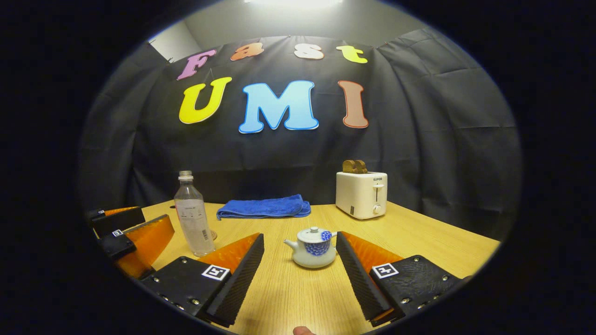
### Find the distance between the point at [321, 113] and the point at [393, 83]. [cm] Tell me briefly.
56.7cm

### what depth is the point at [393, 83] at
[cm] Answer in a sentence.
It's about 61.1cm away.

### Estimate depth: the point at [361, 107]. [cm] Tell me briefly.
Estimated at 65.1cm.

### What distance is the point at [321, 113] from the camera at in cm? Tell me briefly.
Roughly 62.6cm.

